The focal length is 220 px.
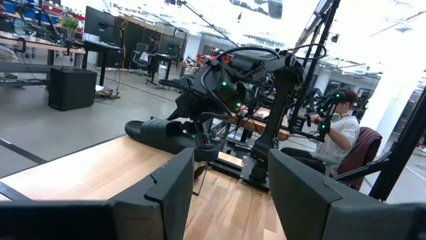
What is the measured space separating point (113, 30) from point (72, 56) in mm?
897

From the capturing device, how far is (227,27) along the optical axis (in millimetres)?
4968

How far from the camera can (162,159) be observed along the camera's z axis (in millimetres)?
479

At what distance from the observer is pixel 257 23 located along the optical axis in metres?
4.81

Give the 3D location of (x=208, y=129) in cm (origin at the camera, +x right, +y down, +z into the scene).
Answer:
(-1.6, 1.8, 53.2)

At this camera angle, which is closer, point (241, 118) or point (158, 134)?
point (158, 134)

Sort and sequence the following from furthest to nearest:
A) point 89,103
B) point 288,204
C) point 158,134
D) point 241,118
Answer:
point 89,103 → point 241,118 → point 158,134 → point 288,204

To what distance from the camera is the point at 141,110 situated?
12.664 feet

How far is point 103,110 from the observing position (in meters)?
3.41

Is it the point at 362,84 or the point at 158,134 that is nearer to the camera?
the point at 158,134

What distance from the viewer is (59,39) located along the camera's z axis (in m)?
3.17

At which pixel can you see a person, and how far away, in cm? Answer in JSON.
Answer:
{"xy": [340, 130], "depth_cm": 189.4}

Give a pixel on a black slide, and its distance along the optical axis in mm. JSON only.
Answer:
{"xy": [167, 131], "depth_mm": 505}

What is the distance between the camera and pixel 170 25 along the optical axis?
5.16 m

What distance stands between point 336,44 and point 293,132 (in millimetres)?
3862

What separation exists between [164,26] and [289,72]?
5.36m

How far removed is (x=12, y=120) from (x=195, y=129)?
288.7 centimetres

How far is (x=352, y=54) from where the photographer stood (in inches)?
175.98

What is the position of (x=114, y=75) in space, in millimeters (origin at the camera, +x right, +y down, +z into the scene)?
(-2442, -1123, 5229)
